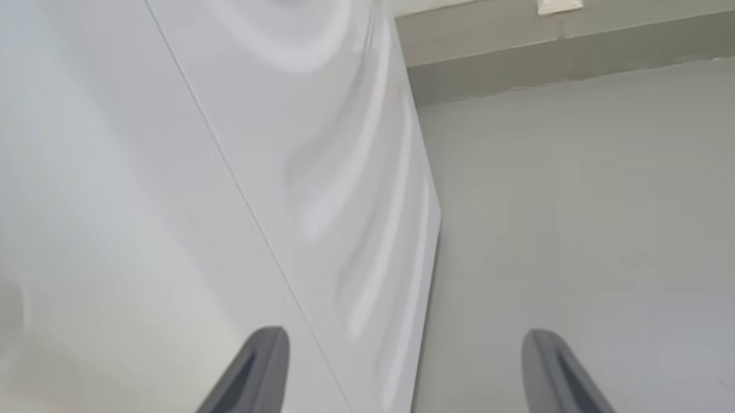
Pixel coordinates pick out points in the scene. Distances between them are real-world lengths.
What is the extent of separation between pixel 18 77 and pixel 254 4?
0.515 ft

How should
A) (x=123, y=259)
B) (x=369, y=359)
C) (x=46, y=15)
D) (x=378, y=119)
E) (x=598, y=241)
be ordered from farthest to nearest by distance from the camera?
(x=598, y=241) > (x=378, y=119) > (x=369, y=359) > (x=123, y=259) > (x=46, y=15)

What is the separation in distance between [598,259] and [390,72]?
1.006 feet

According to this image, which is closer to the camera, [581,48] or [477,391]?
[477,391]

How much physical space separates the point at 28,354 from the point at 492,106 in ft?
2.767

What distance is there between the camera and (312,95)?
41.5cm

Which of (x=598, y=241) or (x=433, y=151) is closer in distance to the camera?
(x=598, y=241)

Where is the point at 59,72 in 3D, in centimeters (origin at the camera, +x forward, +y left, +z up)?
(21.8, 10.6, 4.5)

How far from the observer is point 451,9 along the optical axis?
1.186 metres

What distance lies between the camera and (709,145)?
30.32 inches

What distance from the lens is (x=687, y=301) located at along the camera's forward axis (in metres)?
0.575

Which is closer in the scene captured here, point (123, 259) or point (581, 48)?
point (123, 259)

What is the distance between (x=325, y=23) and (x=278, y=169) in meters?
0.154

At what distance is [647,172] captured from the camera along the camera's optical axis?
76.0 cm

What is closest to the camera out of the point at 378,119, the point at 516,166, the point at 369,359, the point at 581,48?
the point at 369,359

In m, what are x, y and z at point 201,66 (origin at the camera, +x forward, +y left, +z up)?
(0.290, 0.076, 0.063)

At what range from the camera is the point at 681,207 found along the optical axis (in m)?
0.693

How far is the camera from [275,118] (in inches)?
14.00

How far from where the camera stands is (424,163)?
732 mm

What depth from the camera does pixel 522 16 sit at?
1073 mm

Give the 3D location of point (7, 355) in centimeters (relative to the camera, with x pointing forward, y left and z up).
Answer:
(34.7, 21.1, -8.8)

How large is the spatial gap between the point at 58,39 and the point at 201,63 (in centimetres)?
8.2

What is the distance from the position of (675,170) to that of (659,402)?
0.361 m
